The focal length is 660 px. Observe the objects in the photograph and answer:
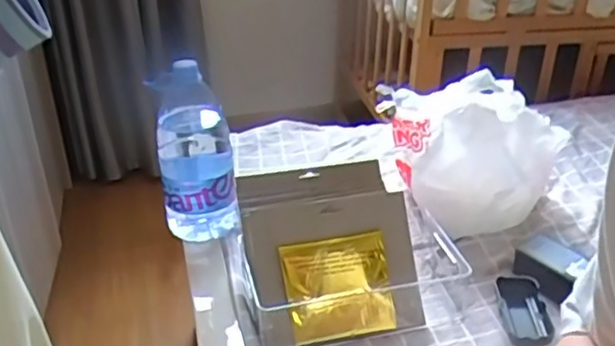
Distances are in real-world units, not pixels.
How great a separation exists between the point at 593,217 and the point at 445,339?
34.0 cm

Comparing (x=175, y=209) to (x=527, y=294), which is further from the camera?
(x=175, y=209)

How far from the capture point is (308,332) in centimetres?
76.3

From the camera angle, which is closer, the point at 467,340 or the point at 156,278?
the point at 467,340

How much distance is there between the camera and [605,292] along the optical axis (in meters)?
0.360

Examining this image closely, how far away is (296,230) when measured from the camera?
0.793 meters

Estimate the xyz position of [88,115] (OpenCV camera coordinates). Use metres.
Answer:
(-0.614, -0.160, 1.844)

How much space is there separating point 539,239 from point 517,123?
16.1 centimetres

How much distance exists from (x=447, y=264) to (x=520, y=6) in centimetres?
69.8

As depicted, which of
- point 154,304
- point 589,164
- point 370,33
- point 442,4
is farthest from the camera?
point 370,33

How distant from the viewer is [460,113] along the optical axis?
0.901 metres

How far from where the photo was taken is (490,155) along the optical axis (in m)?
0.903

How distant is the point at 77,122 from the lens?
1787 mm

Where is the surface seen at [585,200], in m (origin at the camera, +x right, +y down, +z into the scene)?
(0.419, 0.042, 0.993)

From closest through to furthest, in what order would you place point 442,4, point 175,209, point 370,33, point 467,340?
point 467,340, point 175,209, point 442,4, point 370,33

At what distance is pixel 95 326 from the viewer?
4.576 ft

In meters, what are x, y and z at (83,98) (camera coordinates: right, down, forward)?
(-0.616, -0.205, 1.814)

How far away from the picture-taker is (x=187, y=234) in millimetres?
932

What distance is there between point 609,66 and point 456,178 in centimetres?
74.6

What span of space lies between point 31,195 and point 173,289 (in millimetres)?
386

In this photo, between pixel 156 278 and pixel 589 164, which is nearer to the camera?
pixel 589 164

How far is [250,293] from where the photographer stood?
78.2 centimetres

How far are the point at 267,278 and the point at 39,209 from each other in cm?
71.5
